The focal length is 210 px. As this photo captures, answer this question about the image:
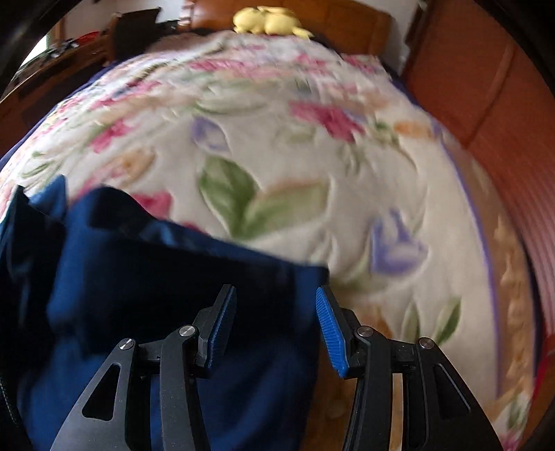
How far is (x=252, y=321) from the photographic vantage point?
124 millimetres

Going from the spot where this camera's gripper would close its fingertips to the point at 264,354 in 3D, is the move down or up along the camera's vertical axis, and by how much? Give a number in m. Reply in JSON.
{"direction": "down", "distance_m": 0.034}

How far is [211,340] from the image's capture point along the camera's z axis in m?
0.066

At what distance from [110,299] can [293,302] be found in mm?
115

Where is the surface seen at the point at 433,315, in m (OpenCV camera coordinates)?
(0.138, 0.070, 0.142)

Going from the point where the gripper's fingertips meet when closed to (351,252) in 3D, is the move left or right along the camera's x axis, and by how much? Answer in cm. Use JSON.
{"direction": "right", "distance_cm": 5.9}

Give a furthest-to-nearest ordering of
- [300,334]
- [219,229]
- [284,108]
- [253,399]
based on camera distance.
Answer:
1. [284,108]
2. [219,229]
3. [300,334]
4. [253,399]

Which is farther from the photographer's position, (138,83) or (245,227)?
(138,83)

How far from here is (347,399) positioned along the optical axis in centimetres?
10.3

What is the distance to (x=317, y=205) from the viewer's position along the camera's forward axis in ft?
0.616

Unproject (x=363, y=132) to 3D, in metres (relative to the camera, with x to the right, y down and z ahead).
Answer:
(0.136, -0.162, 0.290)

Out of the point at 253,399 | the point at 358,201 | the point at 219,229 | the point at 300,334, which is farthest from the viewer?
the point at 358,201

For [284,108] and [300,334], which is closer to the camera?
[300,334]

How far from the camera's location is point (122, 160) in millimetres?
192

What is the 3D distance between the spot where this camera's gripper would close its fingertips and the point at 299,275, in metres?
0.021

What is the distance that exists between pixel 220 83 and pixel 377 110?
32.8cm

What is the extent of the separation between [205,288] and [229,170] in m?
0.120

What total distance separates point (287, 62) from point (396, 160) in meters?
0.565

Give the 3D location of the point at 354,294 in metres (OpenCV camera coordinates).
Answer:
(0.057, 0.044, 0.147)

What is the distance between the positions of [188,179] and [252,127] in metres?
0.115

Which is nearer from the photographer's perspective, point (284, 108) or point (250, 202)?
point (250, 202)

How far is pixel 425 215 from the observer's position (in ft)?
0.691

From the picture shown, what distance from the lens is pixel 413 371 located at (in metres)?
0.054

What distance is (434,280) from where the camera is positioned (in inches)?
6.37

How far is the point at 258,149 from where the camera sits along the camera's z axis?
0.220 meters

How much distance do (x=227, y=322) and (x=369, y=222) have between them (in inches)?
6.13

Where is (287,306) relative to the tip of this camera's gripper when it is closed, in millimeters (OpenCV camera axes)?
(5, 9, 3)
